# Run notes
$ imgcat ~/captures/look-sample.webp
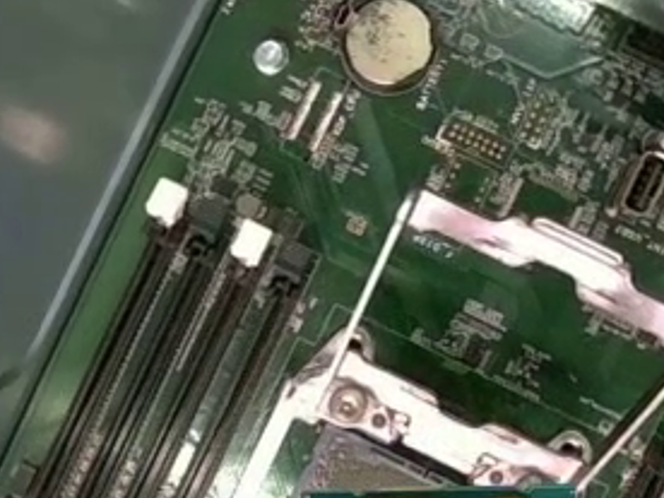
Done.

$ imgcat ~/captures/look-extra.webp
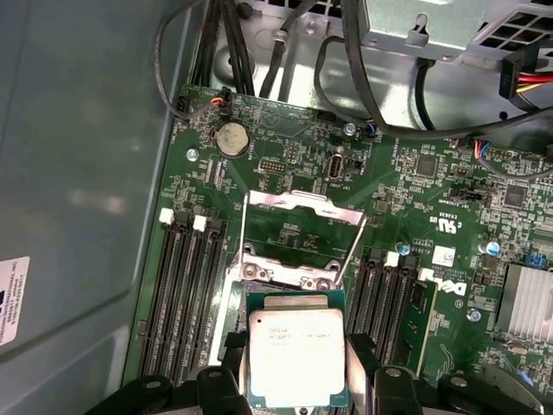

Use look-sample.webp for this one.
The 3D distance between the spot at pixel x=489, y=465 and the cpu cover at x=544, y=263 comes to 47 millimetres.
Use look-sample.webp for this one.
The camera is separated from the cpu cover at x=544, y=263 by 212 millimetres.
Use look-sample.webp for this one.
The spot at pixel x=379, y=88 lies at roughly 218 millimetres from the camera.
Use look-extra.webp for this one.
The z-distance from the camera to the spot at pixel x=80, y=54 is 122 millimetres.
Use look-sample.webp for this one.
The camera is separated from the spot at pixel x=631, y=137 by 217 millimetres.
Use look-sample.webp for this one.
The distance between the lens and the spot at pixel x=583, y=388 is 216 millimetres.
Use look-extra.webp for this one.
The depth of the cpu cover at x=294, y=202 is 209 millimetres.
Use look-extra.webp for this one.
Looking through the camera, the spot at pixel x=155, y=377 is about 106 millimetres away.
